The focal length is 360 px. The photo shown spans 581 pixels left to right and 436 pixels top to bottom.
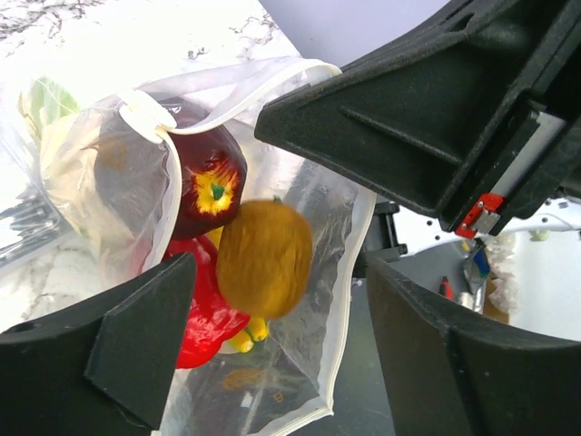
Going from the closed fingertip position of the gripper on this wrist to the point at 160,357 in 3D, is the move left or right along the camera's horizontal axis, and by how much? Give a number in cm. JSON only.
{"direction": "left", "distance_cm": 3.5}

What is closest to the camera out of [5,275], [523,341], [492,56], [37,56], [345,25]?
[523,341]

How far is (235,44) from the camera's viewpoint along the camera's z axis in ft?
1.608

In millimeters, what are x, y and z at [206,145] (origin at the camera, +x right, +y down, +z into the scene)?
(-37, -32, 150)

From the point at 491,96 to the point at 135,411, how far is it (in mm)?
143

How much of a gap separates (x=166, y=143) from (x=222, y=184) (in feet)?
0.123

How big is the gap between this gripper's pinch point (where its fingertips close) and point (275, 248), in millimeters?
29

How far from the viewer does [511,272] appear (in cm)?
238.3

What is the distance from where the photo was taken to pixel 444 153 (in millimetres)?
129

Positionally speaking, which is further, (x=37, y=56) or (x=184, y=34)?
(x=184, y=34)

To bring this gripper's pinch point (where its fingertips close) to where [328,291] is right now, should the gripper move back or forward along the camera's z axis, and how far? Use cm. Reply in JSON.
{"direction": "forward", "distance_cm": 4.5}

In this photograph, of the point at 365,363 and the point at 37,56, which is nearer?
the point at 37,56

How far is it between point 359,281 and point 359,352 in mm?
109

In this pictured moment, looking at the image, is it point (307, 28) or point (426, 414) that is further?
point (307, 28)

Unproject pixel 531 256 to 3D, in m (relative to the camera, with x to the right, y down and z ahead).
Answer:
(1.603, 0.230, 2.364)

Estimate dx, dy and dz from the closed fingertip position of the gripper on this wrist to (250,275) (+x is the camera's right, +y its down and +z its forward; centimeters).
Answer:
(-1.6, 0.9, 3.4)

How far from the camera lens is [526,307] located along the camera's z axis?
221.8 cm

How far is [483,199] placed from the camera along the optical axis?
0.122 m

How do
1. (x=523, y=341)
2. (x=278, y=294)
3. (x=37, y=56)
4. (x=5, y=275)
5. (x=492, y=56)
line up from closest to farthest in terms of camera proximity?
(x=523, y=341)
(x=492, y=56)
(x=278, y=294)
(x=5, y=275)
(x=37, y=56)

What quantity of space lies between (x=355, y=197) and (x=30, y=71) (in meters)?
0.334

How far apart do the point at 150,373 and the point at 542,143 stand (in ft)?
0.450

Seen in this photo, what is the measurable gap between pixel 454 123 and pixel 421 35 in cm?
3.3

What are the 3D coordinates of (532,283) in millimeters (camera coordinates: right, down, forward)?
(1547, 397, 2272)

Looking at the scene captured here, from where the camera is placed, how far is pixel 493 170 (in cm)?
11.6

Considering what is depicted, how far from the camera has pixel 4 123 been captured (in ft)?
0.992

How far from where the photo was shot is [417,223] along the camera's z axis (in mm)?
390

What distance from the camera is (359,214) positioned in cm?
16.6
